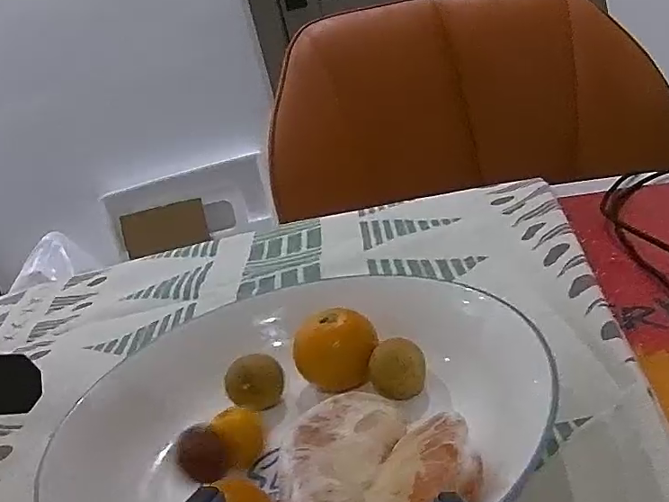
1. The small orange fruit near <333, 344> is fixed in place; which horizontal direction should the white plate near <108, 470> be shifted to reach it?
right
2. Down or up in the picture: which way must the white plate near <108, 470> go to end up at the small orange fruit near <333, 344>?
up
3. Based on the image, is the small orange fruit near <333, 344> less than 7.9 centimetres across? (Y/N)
Y
